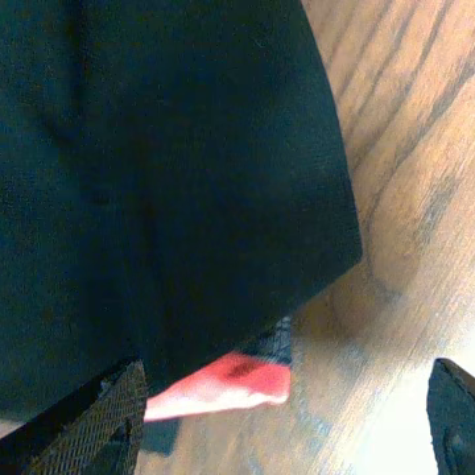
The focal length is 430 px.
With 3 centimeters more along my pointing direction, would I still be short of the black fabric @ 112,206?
yes
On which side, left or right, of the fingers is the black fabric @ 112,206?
left
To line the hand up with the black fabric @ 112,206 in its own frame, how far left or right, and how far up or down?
5.1 centimeters to the left, then 2.7 centimeters up
